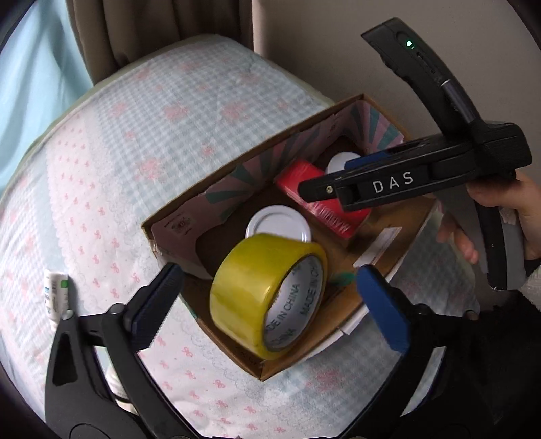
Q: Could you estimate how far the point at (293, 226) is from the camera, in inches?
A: Roughly 9in.
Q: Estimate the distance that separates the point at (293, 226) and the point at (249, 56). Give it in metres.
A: Around 0.43m.
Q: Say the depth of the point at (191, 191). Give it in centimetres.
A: Roughly 18cm from the viewpoint.
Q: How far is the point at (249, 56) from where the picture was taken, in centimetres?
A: I'd estimate 40cm.
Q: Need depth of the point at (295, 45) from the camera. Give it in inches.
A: Maybe 20in.
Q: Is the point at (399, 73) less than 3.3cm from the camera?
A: Nope
